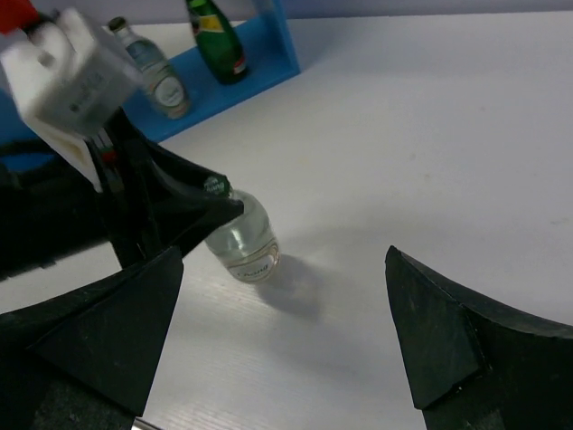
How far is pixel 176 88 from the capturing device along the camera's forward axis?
567 mm

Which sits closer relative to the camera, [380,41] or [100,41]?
[100,41]

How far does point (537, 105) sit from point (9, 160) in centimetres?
80.6

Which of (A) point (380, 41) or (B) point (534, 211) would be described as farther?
(A) point (380, 41)

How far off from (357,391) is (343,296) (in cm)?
9.9

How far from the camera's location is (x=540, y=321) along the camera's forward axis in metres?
0.073

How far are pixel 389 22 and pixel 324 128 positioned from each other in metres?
0.248

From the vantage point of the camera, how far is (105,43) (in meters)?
0.145

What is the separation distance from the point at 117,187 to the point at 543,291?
40.2 centimetres

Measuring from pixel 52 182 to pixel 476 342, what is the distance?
0.210m

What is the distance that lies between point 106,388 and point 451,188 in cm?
43.0

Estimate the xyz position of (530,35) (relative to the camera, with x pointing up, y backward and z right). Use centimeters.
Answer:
(26.6, -51.1, 36.4)

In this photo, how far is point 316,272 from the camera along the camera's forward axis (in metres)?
0.430

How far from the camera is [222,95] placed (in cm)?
61.5

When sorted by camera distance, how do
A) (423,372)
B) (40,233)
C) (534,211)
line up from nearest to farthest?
1. (423,372)
2. (40,233)
3. (534,211)

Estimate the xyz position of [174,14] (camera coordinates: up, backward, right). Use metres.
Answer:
(0.455, -0.804, -0.254)

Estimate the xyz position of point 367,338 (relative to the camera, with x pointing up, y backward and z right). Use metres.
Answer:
(-0.133, -0.380, 0.087)

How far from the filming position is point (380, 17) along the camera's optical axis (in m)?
0.617

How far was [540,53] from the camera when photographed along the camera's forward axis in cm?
49.1

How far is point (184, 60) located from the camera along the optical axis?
0.697 m

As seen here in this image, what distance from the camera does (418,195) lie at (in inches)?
17.32

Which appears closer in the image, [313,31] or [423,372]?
[423,372]

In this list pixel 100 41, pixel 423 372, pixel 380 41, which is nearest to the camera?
pixel 423 372
